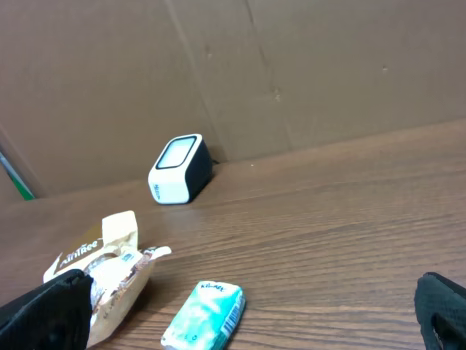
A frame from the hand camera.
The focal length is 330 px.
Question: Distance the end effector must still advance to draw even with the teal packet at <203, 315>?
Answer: 0.146 m.

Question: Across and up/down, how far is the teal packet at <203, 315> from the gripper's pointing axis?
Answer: Left by 0.055 m; down by 0.180 m.

